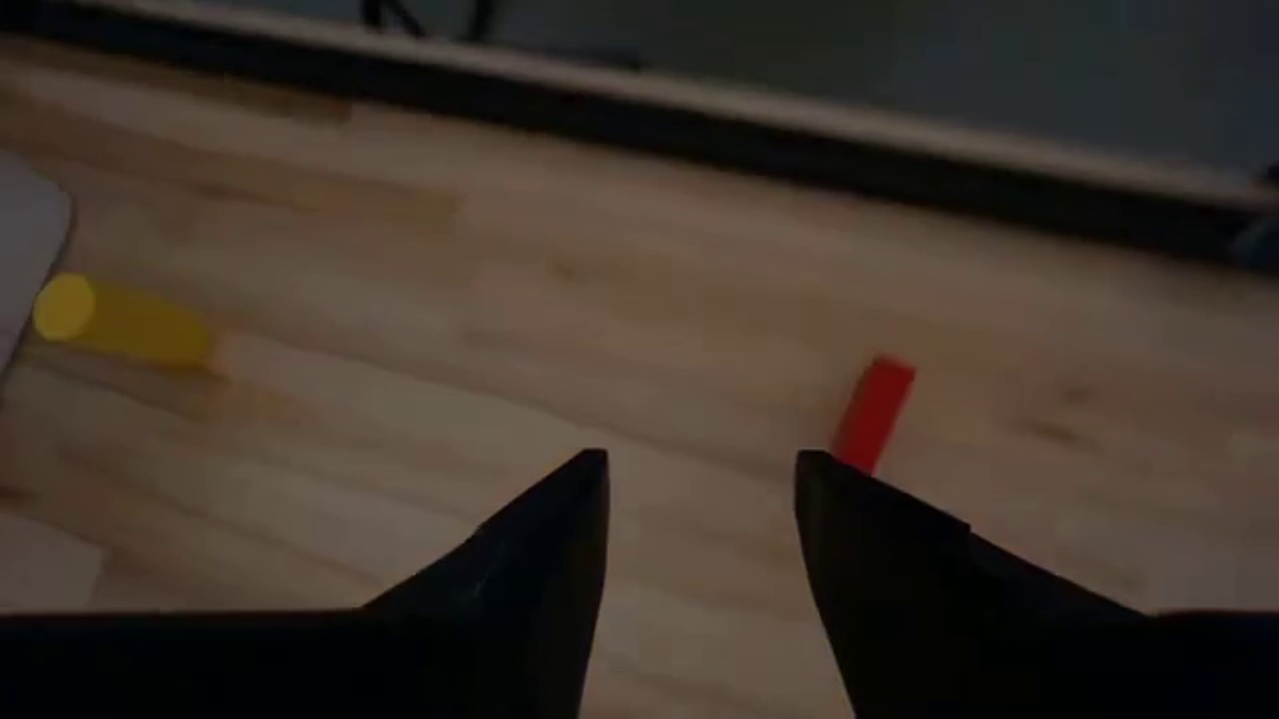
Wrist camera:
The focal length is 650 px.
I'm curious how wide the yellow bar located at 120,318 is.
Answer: 29 mm
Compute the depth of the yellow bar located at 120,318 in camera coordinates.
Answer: 280 mm
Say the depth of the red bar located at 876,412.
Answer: 245 mm
